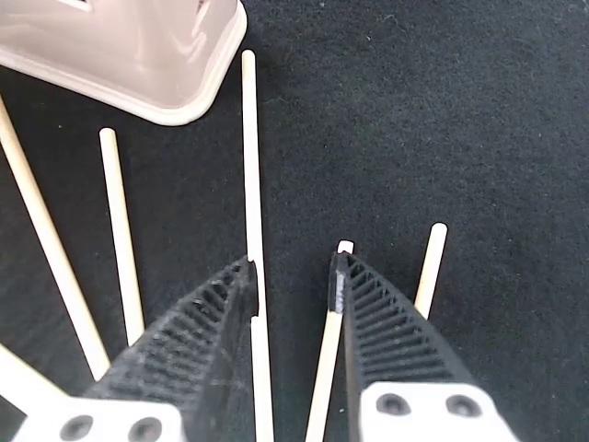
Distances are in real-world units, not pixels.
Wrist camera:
* **line length the spot at pixel column 316, row 71 to the spot at pixel column 377, row 246:** 0.08 meters
* **the spot at pixel column 316, row 71 depth estimate:** 0.19 meters
* **the spot at pixel column 63, row 208 camera range:** 0.16 meters
* **sensor-to-spot at pixel column 154, row 182 distance:** 0.17 meters
* **farther of the spot at pixel column 377, row 246 and the spot at pixel column 358, row 14:** the spot at pixel column 358, row 14
* **closer to camera (the spot at pixel column 283, row 370 vs the spot at pixel column 570, row 211):** the spot at pixel column 283, row 370
